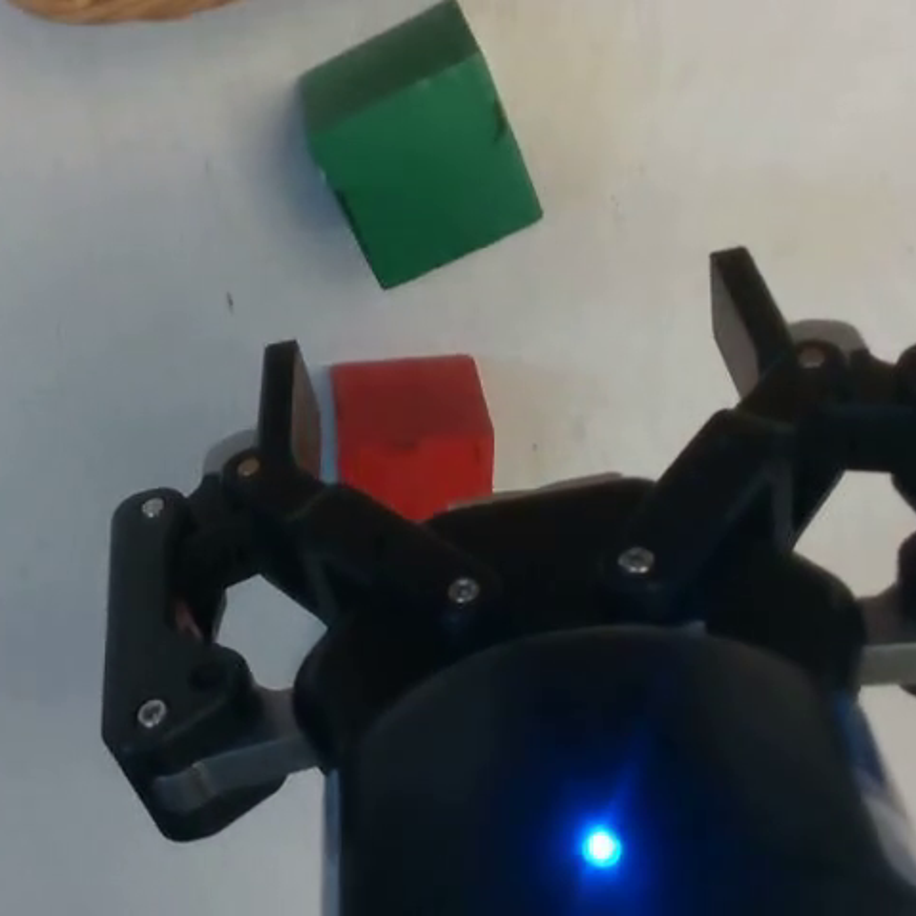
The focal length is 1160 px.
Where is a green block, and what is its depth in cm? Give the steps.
Pixel: (418, 142)
Opposite edges: (365, 43), (470, 253)
Apparent size = √((470 - 365)² + (253 - 43)²) = 235 px
Actual size ≈ 6.5 cm
Depth = focal length · actual size / apparent size = 1160 · 6.5 / 235 = 32.1 cm
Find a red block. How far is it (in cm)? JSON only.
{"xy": [413, 434], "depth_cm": 35.9}
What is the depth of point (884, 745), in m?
0.536
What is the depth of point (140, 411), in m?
0.403
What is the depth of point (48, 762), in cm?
51.6
